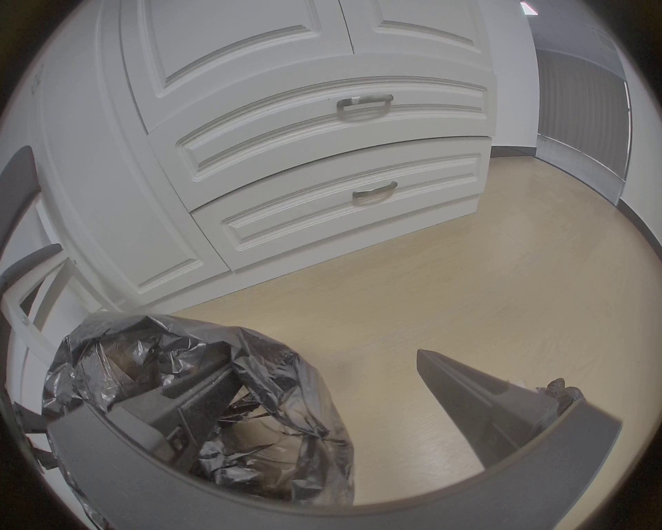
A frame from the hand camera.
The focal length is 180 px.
> what is distance of point (210,282) to the camera
17.7 inches
> Work out how far point (272,197) is from the camera's viewpoint.
13.5 inches
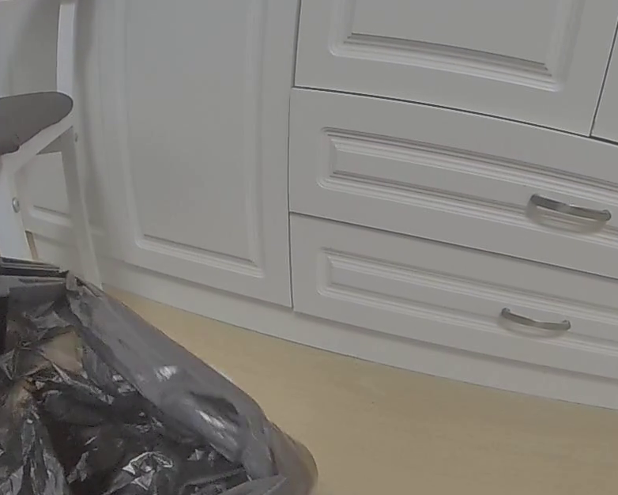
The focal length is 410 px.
> what is distance of point (319,418) to the camera
24.2 inches
> Work out how far point (568,193) is from the camera's viewpoint.
17.4 inches
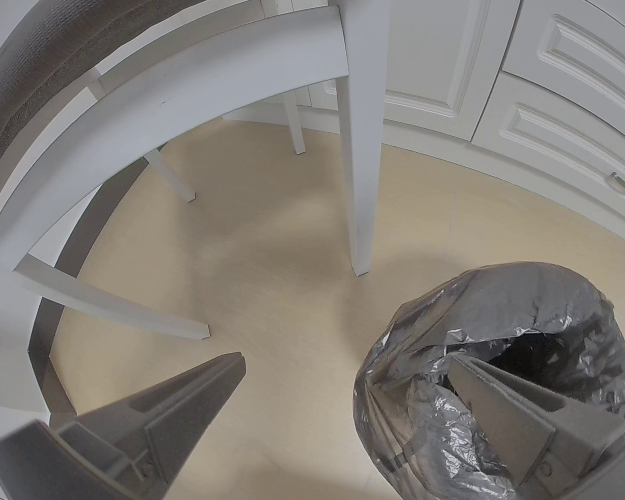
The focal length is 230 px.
> what is distance of point (343,205) to the camera
19.3 inches
> Work out how far point (313,340) is from the camera's viewpoint.
15.1 inches
